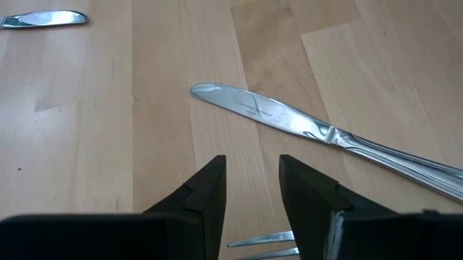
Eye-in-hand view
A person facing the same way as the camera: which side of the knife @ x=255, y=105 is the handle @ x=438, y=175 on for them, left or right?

Right

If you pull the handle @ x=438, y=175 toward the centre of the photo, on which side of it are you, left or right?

Left

